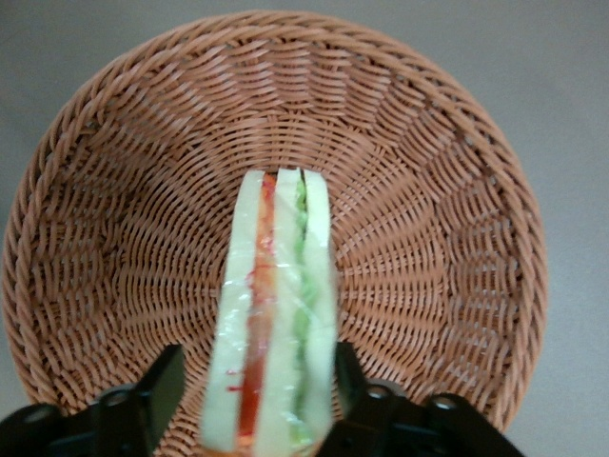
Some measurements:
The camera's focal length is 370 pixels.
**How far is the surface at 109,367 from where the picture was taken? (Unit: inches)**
about 9.2 in

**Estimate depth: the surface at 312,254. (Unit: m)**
about 0.176 m

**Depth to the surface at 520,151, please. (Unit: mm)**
about 238 mm

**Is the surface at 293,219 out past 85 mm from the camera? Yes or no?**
yes

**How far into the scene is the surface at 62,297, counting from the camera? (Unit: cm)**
about 21.8 cm

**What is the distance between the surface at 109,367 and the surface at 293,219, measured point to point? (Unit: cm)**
about 15.7 cm

